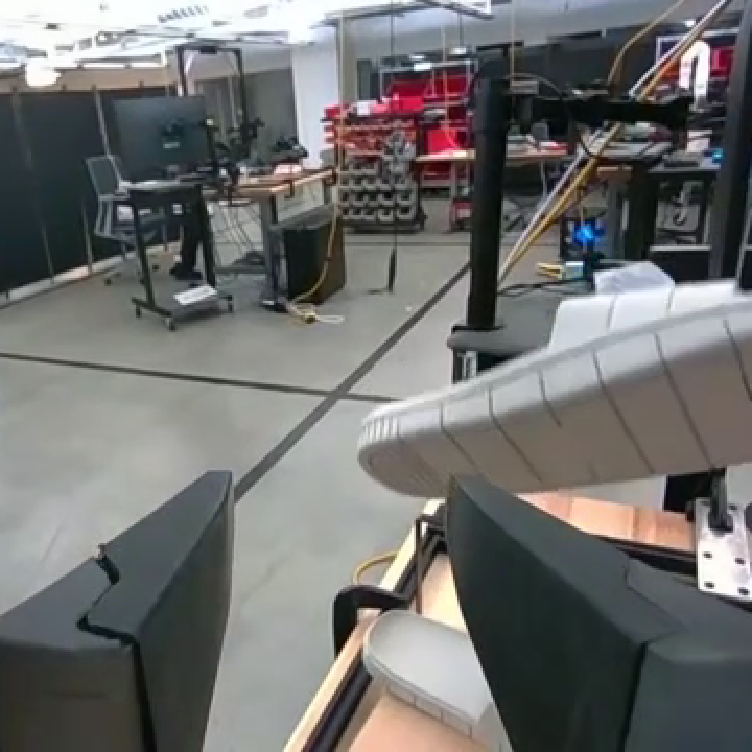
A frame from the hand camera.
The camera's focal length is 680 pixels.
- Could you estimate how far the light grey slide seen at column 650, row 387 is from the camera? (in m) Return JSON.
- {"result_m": 0.29}
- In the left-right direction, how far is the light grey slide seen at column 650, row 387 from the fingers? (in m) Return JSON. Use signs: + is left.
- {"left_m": -0.15}
